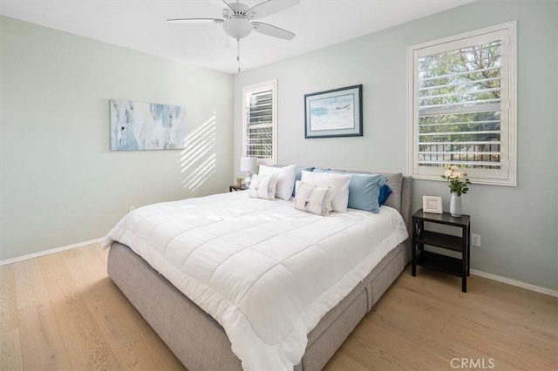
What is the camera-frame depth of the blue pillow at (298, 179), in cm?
352.0
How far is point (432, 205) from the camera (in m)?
2.715
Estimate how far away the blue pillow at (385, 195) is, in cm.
291.0
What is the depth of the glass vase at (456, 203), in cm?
256.8
